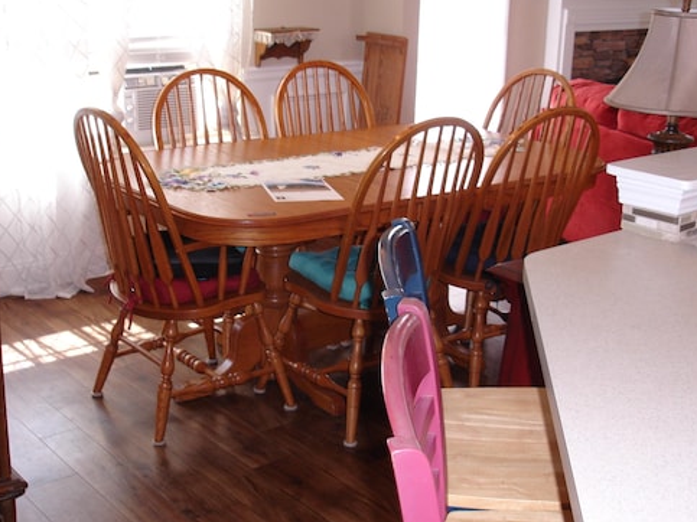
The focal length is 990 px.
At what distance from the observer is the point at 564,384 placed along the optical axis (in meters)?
1.37

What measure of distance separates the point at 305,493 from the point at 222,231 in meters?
0.72

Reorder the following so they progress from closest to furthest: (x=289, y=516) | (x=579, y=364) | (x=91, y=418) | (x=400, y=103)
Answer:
(x=579, y=364) < (x=289, y=516) < (x=91, y=418) < (x=400, y=103)

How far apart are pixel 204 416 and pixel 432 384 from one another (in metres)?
1.71

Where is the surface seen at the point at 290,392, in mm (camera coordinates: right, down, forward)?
(-179, 409, 3072)

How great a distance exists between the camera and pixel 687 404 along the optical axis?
131 cm

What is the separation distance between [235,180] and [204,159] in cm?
32

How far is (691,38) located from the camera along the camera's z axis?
2515 millimetres

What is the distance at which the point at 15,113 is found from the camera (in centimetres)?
383

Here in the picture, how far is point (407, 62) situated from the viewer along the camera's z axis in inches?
193

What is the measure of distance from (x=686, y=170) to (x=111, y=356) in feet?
5.98

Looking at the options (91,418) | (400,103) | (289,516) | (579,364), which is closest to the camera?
(579,364)

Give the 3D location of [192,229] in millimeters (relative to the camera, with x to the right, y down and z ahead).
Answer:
(-411, -82, 2604)

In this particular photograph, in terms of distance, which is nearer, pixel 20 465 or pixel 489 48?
pixel 20 465

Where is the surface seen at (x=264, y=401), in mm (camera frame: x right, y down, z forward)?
(-265, 446, 3139)

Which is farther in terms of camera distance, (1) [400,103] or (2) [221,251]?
(1) [400,103]

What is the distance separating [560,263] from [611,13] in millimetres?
4446

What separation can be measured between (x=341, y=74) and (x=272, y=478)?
1770 mm

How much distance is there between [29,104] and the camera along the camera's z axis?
3.85m

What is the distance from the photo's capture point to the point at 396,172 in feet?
10.2

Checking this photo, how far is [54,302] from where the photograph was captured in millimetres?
3951

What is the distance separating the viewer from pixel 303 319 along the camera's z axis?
325 cm

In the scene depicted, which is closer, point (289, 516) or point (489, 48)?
point (289, 516)
